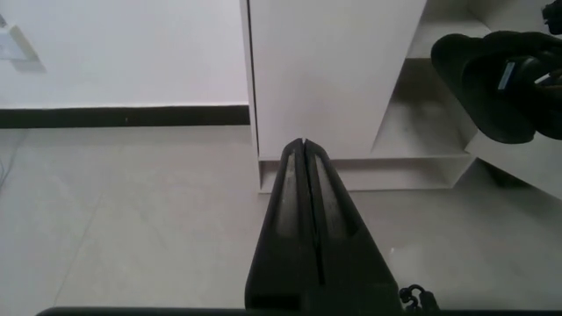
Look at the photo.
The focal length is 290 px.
When the surface at x=478, y=296 and the floor at x=132, y=219 are compared by distance to the camera, the closer is the surface at x=478, y=296.
Out of the surface at x=64, y=298 and the surface at x=374, y=167, the one further from the camera is the surface at x=374, y=167.
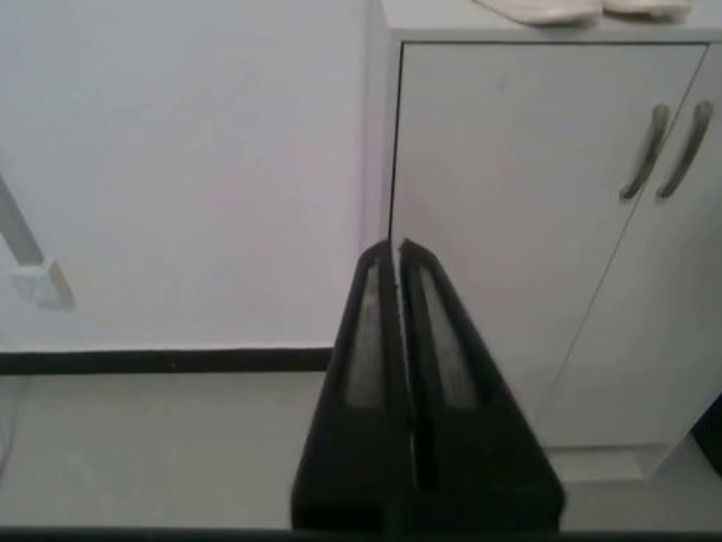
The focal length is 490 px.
When the cabinet at x=524, y=226 and the surface at x=48, y=133 are compared by distance to the camera, the closer is the cabinet at x=524, y=226.
Out of the surface at x=682, y=511 and the surface at x=485, y=59, the one further from the camera is the surface at x=682, y=511.
